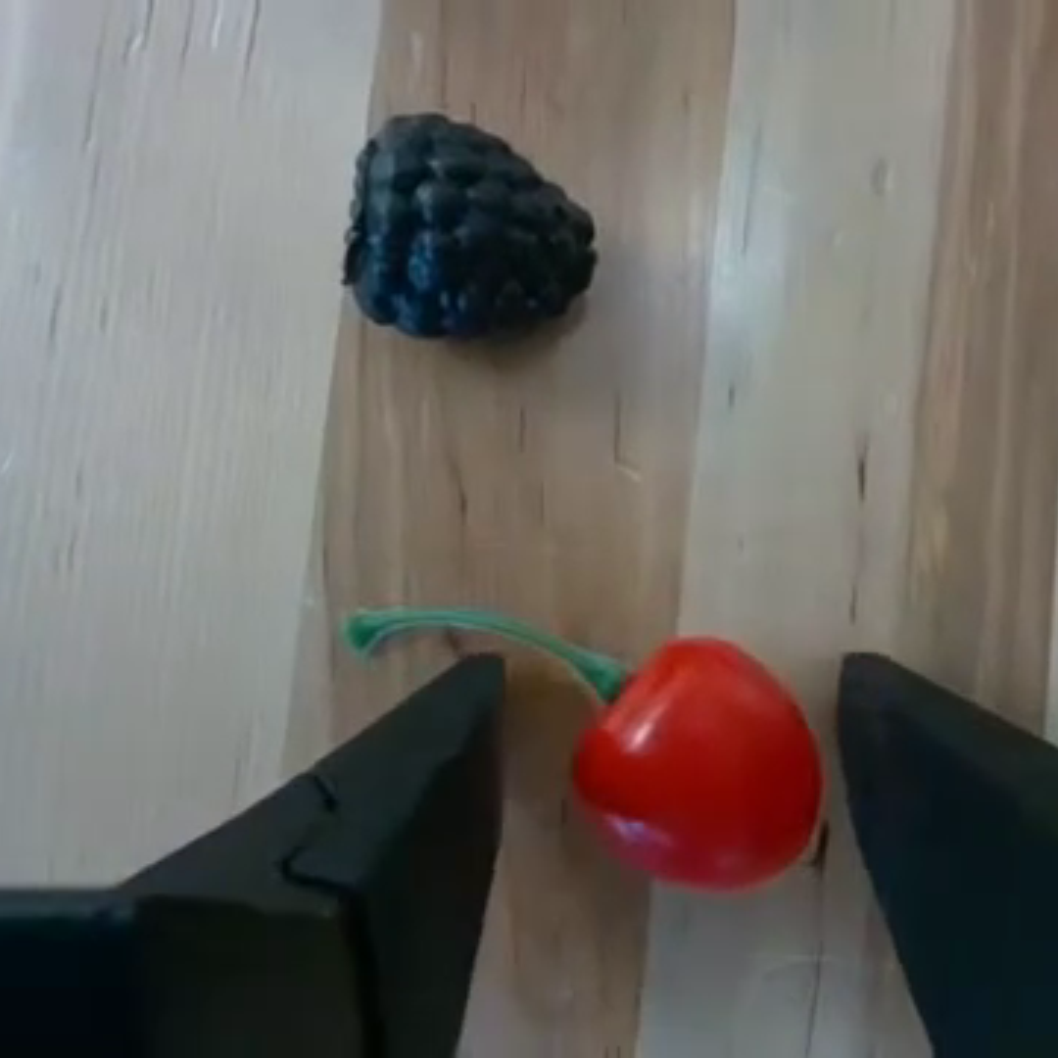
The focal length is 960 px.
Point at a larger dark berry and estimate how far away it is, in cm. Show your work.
Pixel: (468, 263)
Opposite edges: (351, 226), (592, 226)
Size in pixels = 592 - 351 = 241 px
True size ≈ 2.6 cm
Depth = focal length × true size / size in pixels = 960 × 2.6 / 241 = 10.4 cm
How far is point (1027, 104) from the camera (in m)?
0.117
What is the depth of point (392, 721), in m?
0.085
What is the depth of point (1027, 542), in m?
0.112
